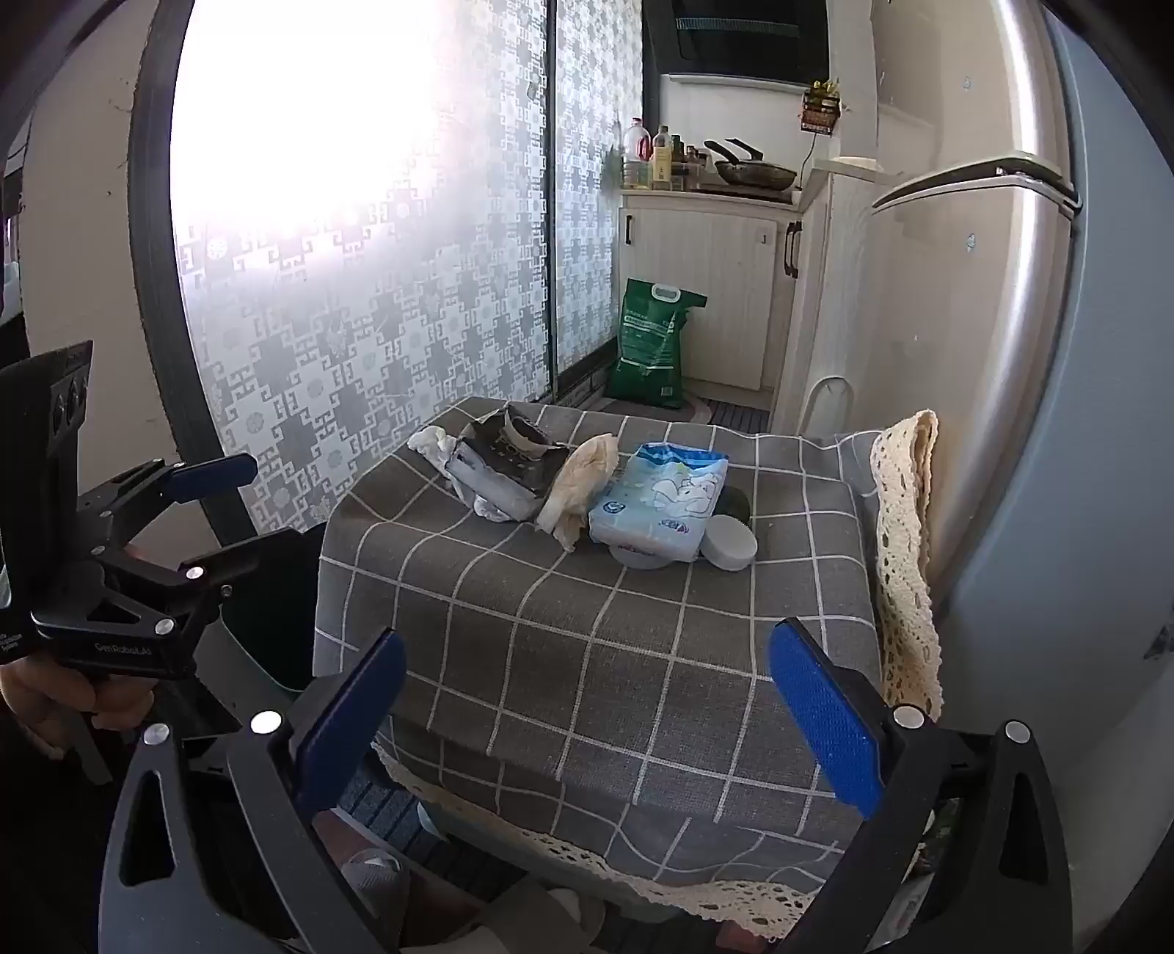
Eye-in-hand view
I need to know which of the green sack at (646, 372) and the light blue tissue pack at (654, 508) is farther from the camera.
the green sack
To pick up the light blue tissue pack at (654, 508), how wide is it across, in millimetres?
~56 mm
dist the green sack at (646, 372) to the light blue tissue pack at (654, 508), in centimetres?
~127.6 cm
